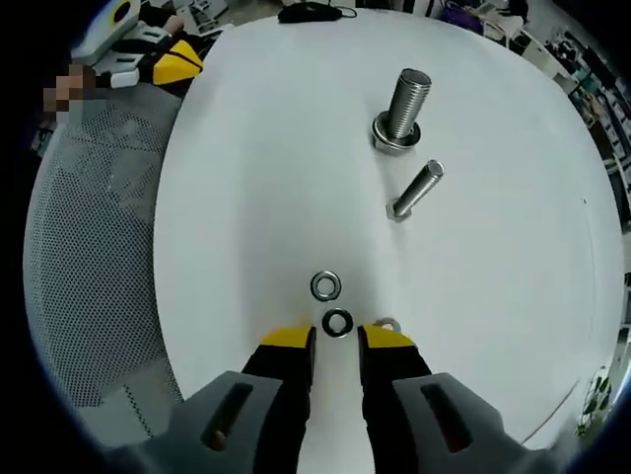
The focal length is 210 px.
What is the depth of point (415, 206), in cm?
13.6
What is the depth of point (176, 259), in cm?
13.6
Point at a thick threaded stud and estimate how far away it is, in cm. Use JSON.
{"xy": [405, 107], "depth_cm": 10.1}
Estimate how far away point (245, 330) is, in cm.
12.4
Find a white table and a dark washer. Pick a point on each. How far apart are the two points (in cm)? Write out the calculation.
White table: at (247, 148), depth: about 15.2 cm
Dark washer: at (336, 322), depth: about 12.3 cm
Offset in the image plane: about 14.4 cm
Depth offset = 15.2 - 12.3 = 2.9 cm
Distance = sqrt(offset in the image plane^2 + depth offset^2) = sqrt(14.4^2 + 2.9^2) = 14.7 cm
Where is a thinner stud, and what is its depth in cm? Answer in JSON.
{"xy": [415, 191], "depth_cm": 9.7}
